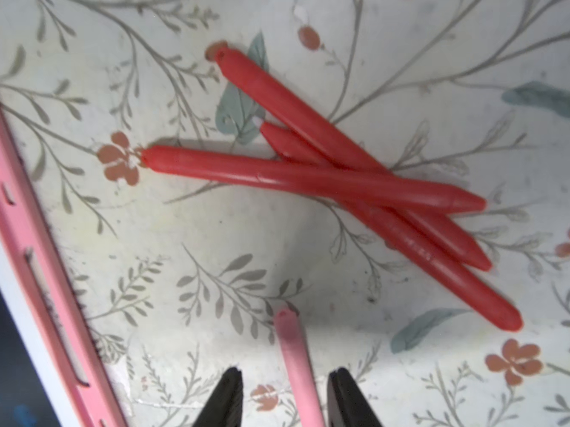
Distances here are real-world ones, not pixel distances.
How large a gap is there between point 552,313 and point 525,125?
0.212ft

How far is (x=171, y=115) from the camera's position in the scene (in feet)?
0.334

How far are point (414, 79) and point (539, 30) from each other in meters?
0.039

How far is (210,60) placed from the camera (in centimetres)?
9.8

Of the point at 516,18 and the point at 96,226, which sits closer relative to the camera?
the point at 516,18

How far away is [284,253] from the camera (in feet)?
0.350

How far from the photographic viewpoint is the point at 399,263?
104 mm

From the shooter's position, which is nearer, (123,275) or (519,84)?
(519,84)

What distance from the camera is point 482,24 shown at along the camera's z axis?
89 mm

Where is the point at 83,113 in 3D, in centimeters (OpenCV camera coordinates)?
(-7.2, -3.3, 10.4)

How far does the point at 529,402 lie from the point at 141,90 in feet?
0.596

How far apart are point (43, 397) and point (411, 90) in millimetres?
183

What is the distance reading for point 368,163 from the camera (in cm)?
9.6

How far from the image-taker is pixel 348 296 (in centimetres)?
10.7

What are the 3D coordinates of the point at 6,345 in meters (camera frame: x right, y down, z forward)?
(-0.114, 0.051, 0.118)

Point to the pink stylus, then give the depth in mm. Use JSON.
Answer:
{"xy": [294, 346], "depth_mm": 111}

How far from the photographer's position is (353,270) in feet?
0.346
